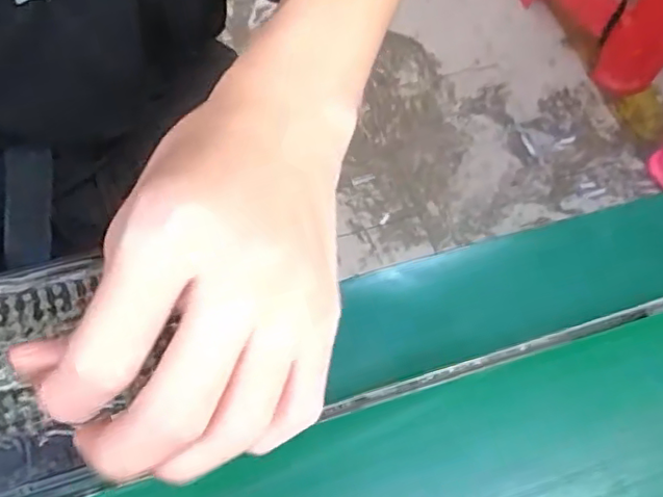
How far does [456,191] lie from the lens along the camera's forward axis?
1.173 meters

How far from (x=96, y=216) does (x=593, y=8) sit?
46.32 inches

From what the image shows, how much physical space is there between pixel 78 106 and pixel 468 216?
0.889 metres

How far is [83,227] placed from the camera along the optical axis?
1.279 ft

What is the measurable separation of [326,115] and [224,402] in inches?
4.74

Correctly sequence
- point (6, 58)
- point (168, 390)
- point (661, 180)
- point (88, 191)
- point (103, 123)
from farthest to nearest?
point (661, 180)
point (88, 191)
point (103, 123)
point (6, 58)
point (168, 390)

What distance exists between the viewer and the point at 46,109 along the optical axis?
32.8cm

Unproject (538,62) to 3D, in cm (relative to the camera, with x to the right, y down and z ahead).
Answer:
(43.6, -38.7, 133.7)

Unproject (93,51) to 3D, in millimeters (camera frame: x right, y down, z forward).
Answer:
(-116, -95, 307)

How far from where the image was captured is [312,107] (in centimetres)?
23.4

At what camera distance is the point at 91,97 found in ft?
1.084

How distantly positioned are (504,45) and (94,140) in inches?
46.11

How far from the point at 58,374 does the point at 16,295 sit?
113 mm

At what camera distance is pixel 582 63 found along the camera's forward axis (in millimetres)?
1315

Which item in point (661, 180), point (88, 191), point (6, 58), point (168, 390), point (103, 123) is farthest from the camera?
point (661, 180)

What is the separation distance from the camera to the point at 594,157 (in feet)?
3.990

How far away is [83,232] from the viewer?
389 millimetres

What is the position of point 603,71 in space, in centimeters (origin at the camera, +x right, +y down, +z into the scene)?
(57.6, -37.2, 134.7)

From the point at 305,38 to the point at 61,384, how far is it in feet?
0.526

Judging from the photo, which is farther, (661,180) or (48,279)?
(661,180)

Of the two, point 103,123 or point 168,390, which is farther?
point 103,123

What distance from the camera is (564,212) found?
117.1cm

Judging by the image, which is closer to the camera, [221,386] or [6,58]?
[221,386]
